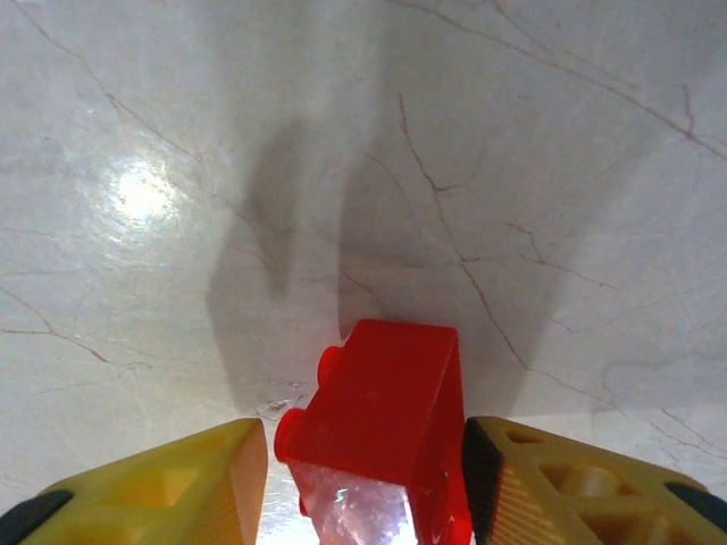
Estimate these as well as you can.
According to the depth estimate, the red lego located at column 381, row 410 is 7.2 centimeters from the camera.
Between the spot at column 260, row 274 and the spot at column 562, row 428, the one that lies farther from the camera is the spot at column 562, row 428.
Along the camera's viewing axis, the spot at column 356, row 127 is 6.8 centimeters out.
